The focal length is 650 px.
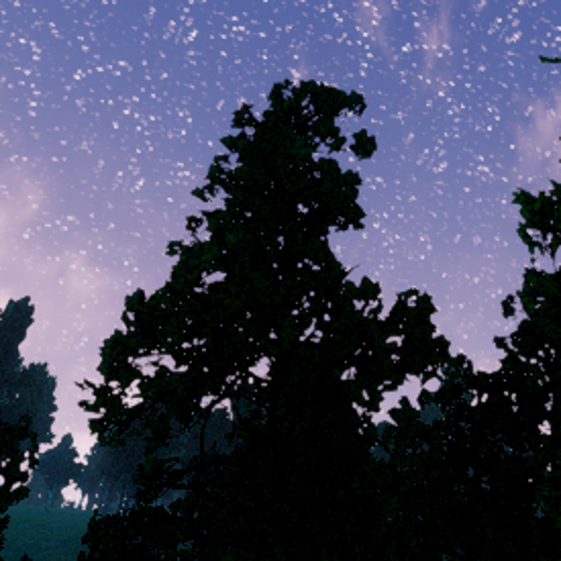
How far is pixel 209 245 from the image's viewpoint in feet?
127

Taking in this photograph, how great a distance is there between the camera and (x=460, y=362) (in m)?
31.8

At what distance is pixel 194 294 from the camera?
111 feet

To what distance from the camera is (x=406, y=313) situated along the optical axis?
118 ft

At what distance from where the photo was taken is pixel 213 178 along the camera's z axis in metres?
42.9

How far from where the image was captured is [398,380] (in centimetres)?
4139
